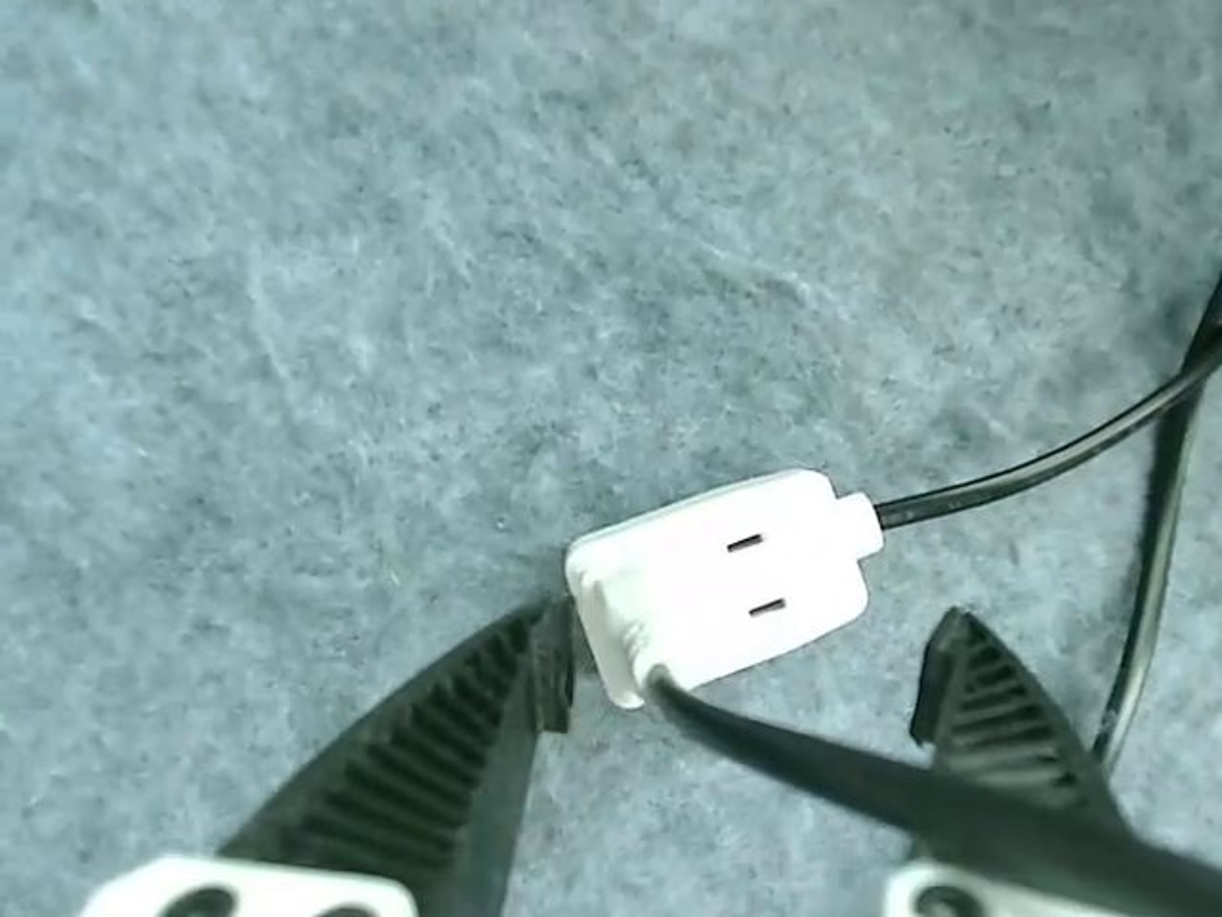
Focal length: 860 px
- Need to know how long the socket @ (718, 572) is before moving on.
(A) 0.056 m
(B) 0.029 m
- (A) 0.056 m
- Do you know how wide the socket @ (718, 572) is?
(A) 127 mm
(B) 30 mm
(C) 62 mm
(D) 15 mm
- (B) 30 mm
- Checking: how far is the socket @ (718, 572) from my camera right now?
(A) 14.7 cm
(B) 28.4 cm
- (A) 14.7 cm
